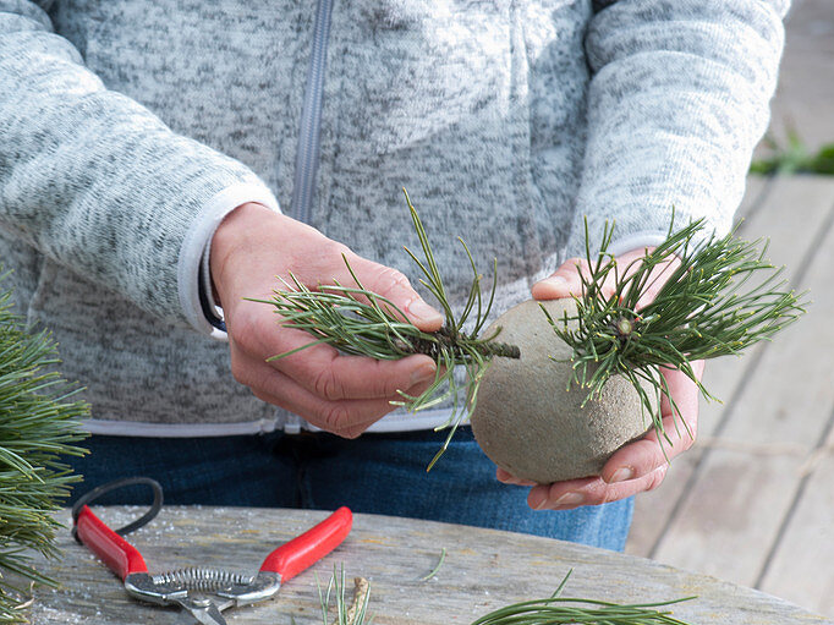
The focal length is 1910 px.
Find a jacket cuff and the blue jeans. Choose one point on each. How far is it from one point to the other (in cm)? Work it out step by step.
Jacket cuff: pixel (202, 255), depth ≈ 100.3 cm
Blue jeans: pixel (341, 478), depth ≈ 123.5 cm
Offset in the image plane ≈ 16.4 cm
Depth offset = 123.5 - 100.3 = 23.2 cm
Distance = √(offset in the image plane² + depth offset²) = √(16.4² + 23.2²) = 28.4 cm
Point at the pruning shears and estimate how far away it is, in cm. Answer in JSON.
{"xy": [204, 580], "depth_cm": 103.4}
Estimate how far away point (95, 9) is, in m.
1.17
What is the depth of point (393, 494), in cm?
122.1
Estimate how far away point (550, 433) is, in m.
0.93
